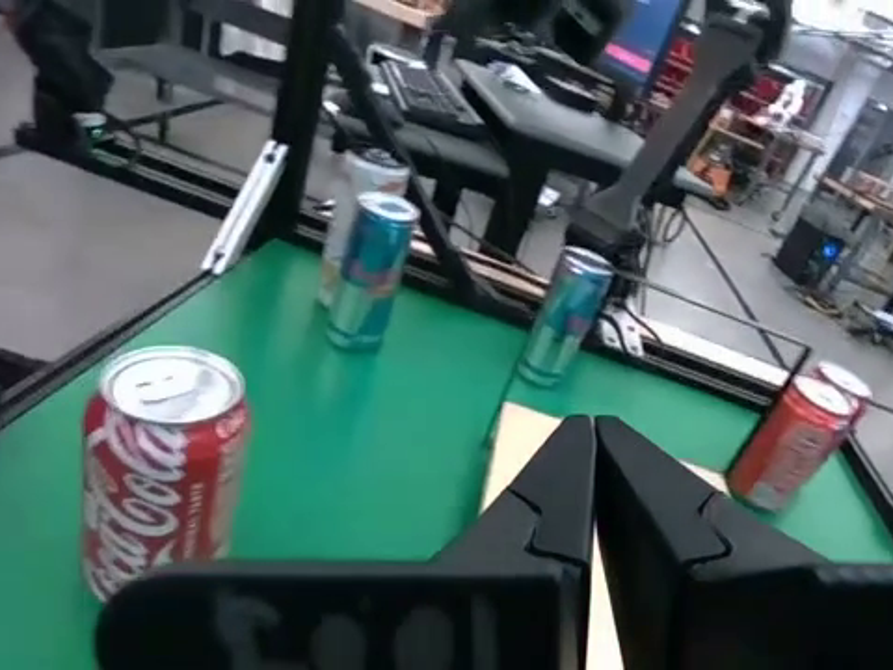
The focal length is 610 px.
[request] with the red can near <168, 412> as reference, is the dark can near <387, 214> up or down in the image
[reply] up
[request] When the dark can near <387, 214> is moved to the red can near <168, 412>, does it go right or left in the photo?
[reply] left
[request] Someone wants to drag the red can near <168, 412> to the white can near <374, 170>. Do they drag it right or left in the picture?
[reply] right
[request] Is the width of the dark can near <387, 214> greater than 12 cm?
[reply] nope
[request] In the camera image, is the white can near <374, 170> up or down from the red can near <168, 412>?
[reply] up
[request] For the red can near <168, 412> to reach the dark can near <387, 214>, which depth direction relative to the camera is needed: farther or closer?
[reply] farther
